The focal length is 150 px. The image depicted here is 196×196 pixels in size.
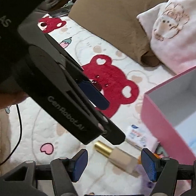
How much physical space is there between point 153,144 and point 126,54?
0.339m

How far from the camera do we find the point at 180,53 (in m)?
0.393

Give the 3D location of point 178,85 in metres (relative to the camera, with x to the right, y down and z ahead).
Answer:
(0.215, -0.039, 0.377)

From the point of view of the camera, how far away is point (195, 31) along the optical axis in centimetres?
32.9

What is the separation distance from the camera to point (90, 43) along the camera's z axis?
623 mm

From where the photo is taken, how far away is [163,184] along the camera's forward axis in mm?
59

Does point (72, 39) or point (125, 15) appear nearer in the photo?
point (125, 15)

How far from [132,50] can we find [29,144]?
0.439 m

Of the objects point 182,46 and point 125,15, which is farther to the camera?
point 125,15

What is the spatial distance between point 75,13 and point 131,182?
2.630 ft

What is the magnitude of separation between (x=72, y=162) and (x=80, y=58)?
51.7cm

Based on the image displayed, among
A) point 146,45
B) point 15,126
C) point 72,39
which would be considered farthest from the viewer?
point 72,39

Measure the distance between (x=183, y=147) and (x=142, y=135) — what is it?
0.122m

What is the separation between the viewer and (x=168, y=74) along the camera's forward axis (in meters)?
0.473

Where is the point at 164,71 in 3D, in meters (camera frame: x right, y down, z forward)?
(0.220, -0.095, 0.484)

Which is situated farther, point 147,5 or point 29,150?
point 147,5

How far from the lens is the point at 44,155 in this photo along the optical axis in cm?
36.0

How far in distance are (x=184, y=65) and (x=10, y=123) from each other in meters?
0.558

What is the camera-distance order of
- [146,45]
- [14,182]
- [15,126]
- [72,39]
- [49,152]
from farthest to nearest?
[72,39], [146,45], [15,126], [49,152], [14,182]

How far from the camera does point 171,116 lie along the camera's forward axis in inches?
15.04

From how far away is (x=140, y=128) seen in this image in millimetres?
369

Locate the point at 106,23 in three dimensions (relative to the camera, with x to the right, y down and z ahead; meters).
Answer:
(0.026, -0.312, 0.587)

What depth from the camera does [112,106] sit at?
17.17 inches
